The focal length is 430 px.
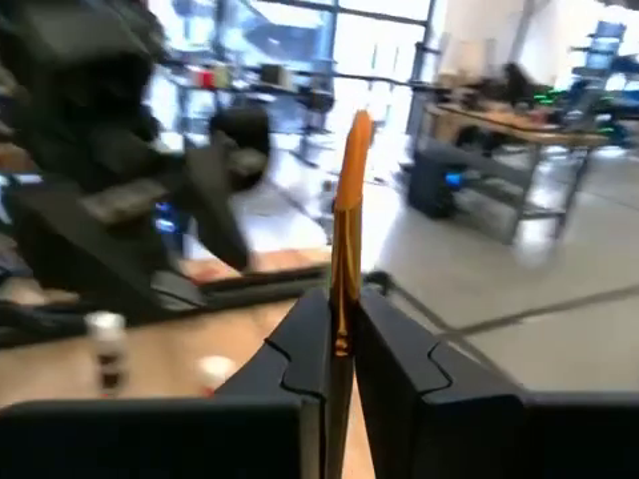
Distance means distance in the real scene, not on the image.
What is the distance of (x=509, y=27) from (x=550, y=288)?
2.64m

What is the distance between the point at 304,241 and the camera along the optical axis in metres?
2.96

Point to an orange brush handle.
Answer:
(346, 212)

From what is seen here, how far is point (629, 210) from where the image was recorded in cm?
436.3

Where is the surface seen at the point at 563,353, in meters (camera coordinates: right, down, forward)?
(1.195, 0.557, 2.144)

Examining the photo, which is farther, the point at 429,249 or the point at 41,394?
the point at 429,249

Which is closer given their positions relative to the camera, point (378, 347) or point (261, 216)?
point (378, 347)

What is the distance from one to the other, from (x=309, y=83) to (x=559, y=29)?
2.50m

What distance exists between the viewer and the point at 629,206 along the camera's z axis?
446.1 cm

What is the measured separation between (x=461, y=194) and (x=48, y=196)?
3.83 meters

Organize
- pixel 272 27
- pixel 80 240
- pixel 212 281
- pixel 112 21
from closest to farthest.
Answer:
pixel 80 240, pixel 112 21, pixel 212 281, pixel 272 27

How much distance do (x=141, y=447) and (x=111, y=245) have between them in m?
0.16

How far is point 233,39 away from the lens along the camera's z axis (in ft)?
14.52

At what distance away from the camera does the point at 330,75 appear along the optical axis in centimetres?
488.4

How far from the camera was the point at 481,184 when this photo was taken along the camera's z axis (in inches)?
141.07

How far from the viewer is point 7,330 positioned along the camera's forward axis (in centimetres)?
55.3

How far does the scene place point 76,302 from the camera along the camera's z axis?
63.4 cm

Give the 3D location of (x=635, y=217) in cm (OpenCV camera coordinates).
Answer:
(300.1, -20.9, 415.9)
